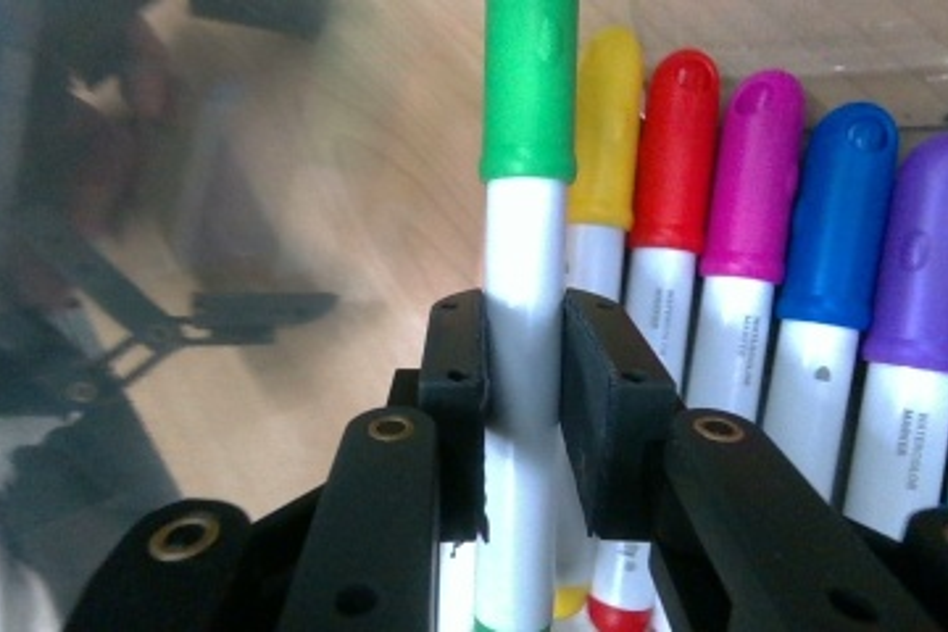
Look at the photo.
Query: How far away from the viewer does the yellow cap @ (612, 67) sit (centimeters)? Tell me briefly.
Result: The distance between the lens and the yellow cap @ (612, 67) is 12.9 cm.
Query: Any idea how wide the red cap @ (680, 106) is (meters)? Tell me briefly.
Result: The width across the red cap @ (680, 106) works out to 0.016 m.
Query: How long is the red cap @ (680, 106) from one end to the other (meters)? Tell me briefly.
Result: The longest measurement of the red cap @ (680, 106) is around 0.045 m.
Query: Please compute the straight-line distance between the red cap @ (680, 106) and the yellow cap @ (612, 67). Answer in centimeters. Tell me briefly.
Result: A string stretched from the red cap @ (680, 106) to the yellow cap @ (612, 67) would measure 1.8 cm.
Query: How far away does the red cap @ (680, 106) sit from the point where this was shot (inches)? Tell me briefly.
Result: The red cap @ (680, 106) has a depth from the camera of 5.0 in.
